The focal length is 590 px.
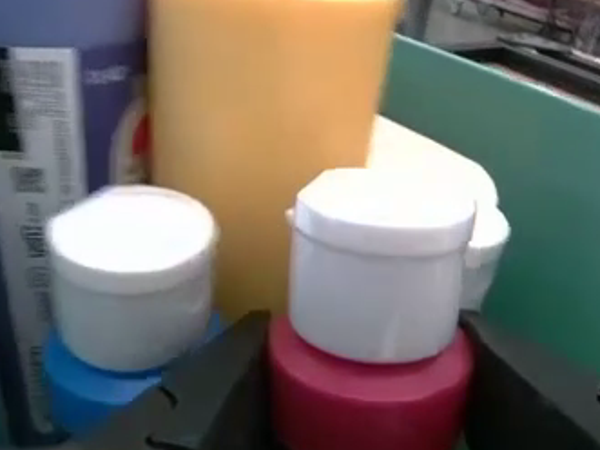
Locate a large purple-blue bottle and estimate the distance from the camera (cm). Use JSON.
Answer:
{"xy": [55, 73], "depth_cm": 10.5}

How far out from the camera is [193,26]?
100 mm

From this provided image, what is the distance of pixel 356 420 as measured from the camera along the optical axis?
0.076 m

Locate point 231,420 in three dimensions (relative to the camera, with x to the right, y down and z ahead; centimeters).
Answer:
(-0.9, 2.5, 7.3)

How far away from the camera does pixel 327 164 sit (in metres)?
0.113

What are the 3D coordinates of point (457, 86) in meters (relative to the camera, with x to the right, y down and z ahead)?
(0.039, -0.034, 0.144)

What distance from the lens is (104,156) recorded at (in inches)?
4.66

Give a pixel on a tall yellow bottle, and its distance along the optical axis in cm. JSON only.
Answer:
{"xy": [272, 89], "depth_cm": 10.2}

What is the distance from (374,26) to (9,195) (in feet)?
0.248

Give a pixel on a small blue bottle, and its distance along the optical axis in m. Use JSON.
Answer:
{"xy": [109, 334], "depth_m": 0.090}

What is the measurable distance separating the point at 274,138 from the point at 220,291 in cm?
3.7

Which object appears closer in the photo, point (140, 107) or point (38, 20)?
point (38, 20)

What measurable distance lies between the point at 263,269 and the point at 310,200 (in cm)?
4.4

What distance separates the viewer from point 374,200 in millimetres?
80

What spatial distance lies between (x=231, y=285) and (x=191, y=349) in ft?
0.091

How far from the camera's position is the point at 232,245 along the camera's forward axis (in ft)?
0.389

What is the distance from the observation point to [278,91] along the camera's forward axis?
10.2 centimetres

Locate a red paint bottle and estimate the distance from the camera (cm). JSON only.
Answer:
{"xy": [365, 383], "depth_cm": 7.8}

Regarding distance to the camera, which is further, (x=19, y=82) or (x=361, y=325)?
(x=19, y=82)

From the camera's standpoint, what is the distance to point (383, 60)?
0.112 metres

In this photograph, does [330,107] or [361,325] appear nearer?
[361,325]
